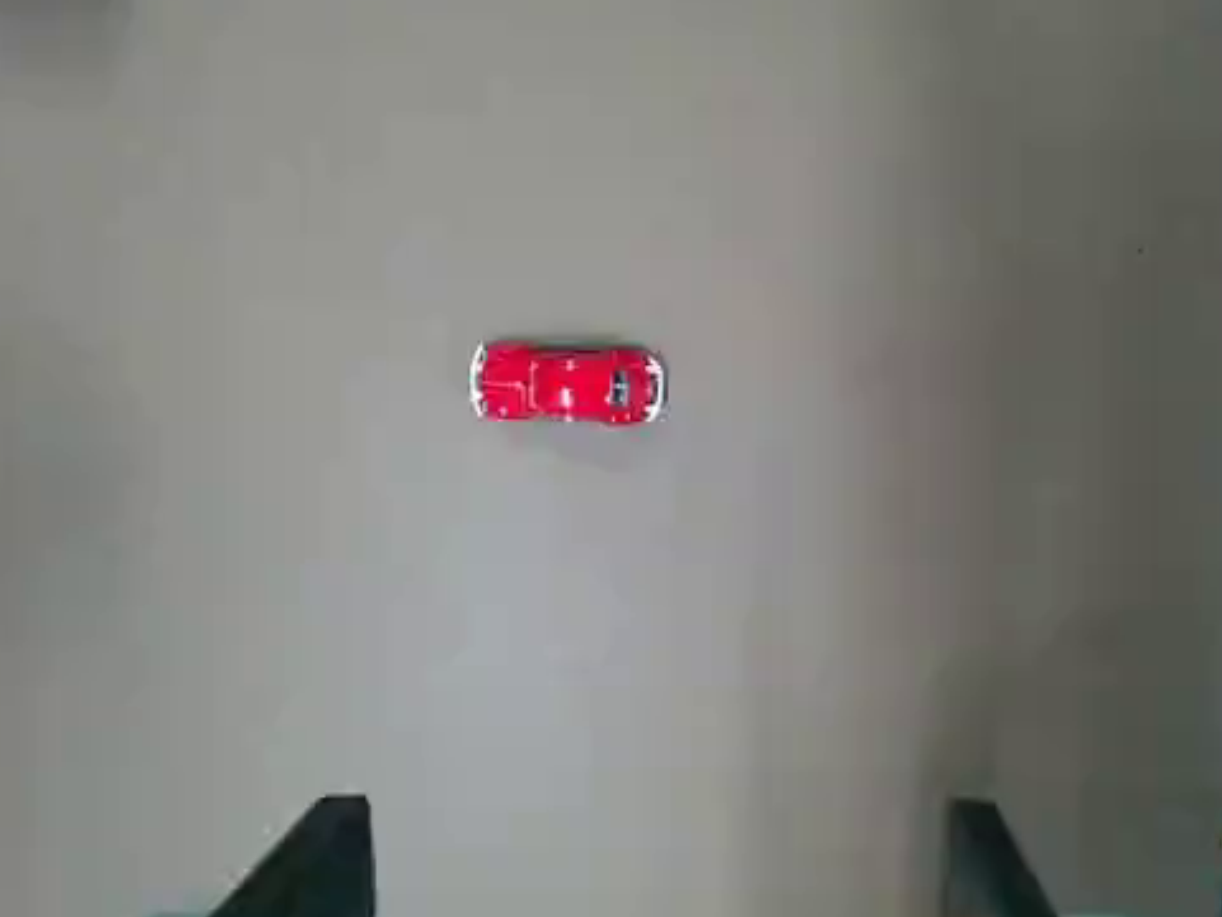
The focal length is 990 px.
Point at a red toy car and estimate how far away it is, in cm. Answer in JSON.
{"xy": [613, 387], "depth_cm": 58.6}
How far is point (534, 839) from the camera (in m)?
0.665
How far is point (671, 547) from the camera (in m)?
0.633
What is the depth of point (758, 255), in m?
0.604
